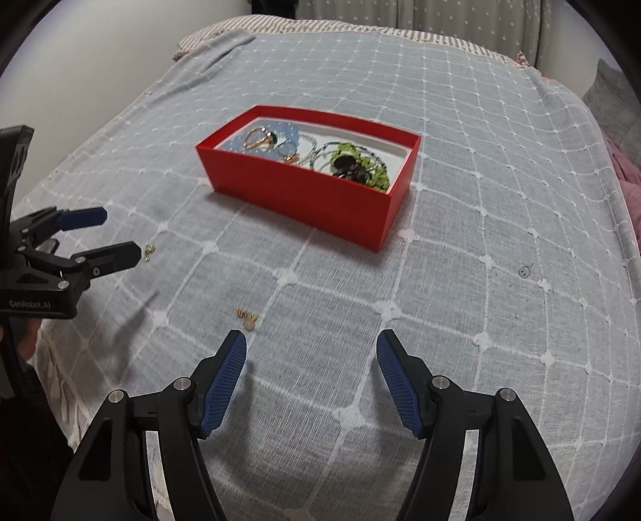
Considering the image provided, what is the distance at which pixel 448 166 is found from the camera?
0.246 metres

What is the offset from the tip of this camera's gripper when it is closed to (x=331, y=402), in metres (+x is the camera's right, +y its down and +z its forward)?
(0.009, 0.037, -0.002)

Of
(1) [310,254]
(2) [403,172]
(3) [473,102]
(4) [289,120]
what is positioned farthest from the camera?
(3) [473,102]

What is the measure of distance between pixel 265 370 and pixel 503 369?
0.532ft

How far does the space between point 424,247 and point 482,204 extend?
11.0cm

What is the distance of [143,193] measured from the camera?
0.248 metres

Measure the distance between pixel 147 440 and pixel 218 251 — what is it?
15.7 cm

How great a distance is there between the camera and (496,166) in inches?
9.96

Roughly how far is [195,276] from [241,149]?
119 mm

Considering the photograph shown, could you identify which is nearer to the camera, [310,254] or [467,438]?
[467,438]

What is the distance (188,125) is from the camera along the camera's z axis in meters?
0.348

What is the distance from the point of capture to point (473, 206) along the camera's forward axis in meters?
0.208

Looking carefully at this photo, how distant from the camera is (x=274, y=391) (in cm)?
13.1

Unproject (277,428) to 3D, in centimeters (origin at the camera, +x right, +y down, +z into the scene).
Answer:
(-2.1, 8.8, 11.9)

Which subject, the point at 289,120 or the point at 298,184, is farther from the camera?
the point at 289,120

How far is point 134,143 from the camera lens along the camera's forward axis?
13.94 inches

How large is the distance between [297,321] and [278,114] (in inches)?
8.39

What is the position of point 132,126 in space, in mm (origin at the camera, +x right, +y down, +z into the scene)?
(-479, -384, 429)

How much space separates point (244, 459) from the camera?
0.354ft

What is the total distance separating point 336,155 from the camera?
0.614 feet

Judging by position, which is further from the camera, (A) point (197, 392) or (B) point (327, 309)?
(B) point (327, 309)

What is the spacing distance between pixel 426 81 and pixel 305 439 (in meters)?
0.691

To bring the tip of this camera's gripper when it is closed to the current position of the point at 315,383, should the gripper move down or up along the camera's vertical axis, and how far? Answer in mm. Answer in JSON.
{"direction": "down", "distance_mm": 28}

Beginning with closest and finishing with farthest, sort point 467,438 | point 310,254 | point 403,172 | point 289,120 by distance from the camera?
point 467,438
point 403,172
point 310,254
point 289,120

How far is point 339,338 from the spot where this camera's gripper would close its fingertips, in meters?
0.024

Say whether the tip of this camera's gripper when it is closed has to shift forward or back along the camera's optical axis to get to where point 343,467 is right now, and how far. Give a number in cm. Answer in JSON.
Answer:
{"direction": "back", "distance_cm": 2.5}

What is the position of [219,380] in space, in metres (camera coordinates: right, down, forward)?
(-0.035, 0.040, 0.082)
